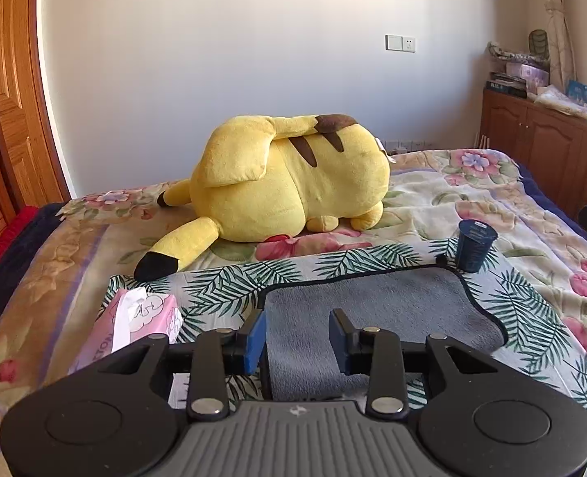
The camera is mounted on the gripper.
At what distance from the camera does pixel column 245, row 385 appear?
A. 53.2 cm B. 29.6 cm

B

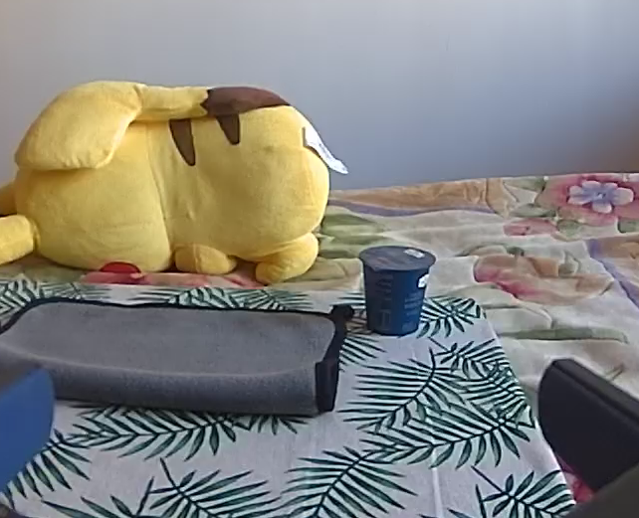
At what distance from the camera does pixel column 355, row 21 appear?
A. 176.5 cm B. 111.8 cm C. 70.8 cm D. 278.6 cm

A

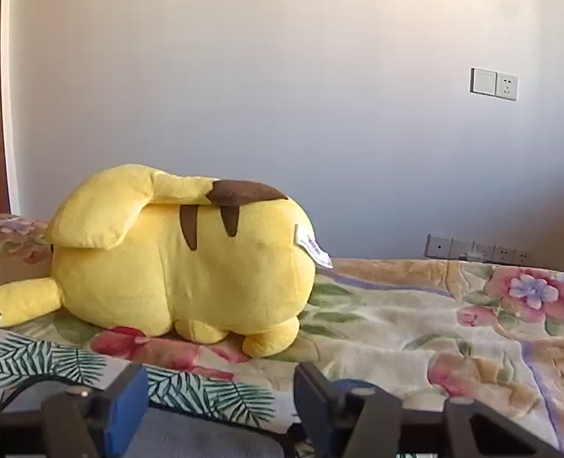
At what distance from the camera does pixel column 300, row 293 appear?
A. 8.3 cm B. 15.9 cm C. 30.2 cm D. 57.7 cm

D

